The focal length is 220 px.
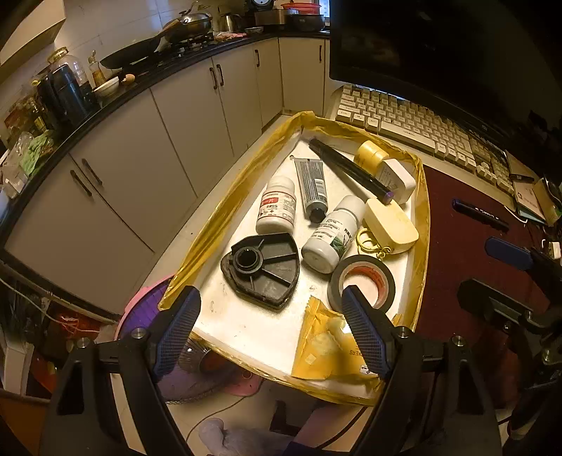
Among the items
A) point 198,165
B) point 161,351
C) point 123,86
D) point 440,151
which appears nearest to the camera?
point 161,351

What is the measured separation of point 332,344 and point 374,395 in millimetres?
62

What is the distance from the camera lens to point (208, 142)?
3.385 feet

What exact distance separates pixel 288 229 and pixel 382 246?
3.66 inches

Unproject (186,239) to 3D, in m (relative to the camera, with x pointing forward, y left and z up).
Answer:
(1.073, 0.443, -0.042)

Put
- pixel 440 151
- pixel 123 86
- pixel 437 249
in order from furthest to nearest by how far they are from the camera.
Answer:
1. pixel 123 86
2. pixel 440 151
3. pixel 437 249

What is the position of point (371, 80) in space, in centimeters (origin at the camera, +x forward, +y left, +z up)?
(31.5, -19.7, 29.4)

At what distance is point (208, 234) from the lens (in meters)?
0.176

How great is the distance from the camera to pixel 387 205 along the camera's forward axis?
20.3cm

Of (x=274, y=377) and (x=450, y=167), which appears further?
(x=450, y=167)

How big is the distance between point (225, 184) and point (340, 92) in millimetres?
1003

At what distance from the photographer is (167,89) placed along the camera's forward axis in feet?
2.140

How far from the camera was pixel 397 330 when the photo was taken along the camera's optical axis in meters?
0.070

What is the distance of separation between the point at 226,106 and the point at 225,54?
0.303m

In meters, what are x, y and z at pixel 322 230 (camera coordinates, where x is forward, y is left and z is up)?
(0.179, -0.043, 0.000)

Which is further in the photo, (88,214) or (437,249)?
(88,214)

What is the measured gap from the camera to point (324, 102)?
144.7 cm

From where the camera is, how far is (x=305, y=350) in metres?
0.141

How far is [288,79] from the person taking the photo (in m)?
1.372

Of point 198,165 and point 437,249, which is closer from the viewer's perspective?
point 437,249

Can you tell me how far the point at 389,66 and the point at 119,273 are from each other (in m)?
1.133

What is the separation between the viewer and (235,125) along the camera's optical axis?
1174 mm

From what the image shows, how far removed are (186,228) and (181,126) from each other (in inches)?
21.16
